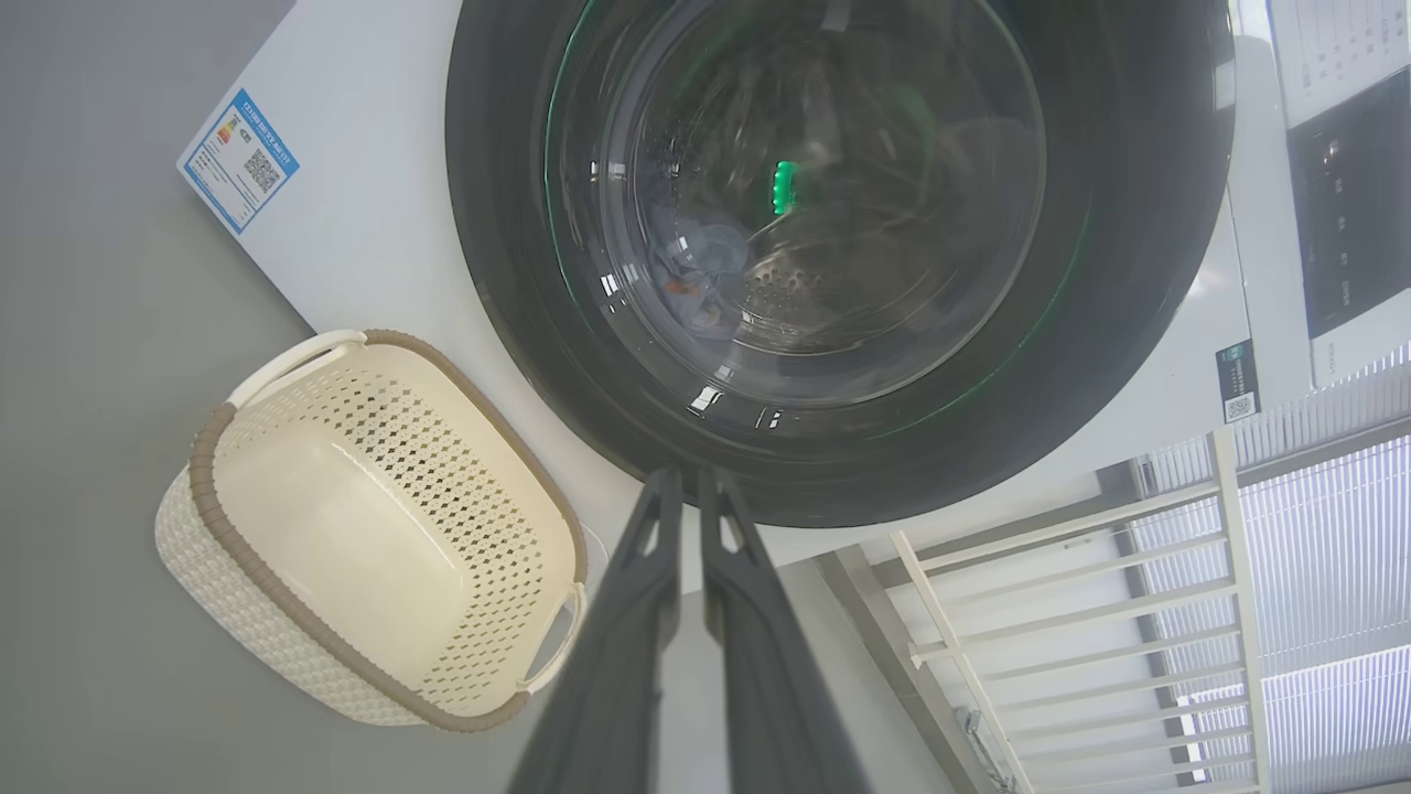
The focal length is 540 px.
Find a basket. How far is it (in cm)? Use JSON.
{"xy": [369, 542], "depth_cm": 50.5}
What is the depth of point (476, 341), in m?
0.497
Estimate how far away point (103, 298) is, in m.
0.383
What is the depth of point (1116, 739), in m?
1.465
